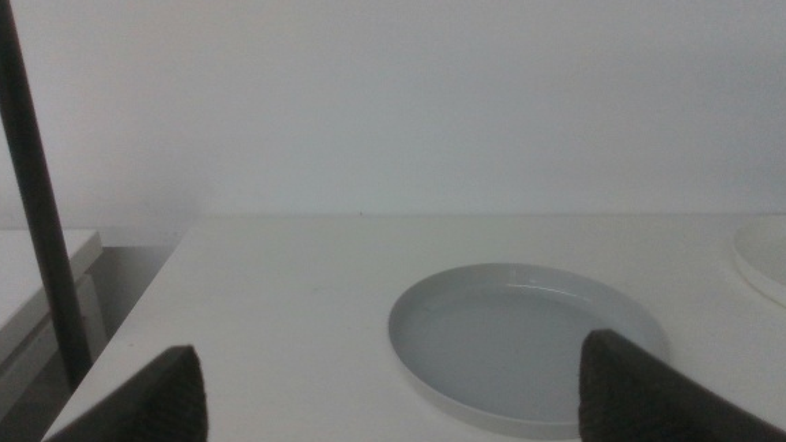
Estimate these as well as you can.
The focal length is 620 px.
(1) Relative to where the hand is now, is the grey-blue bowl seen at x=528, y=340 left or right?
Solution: Looks like right.
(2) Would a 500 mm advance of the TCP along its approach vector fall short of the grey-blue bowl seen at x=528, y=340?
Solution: no
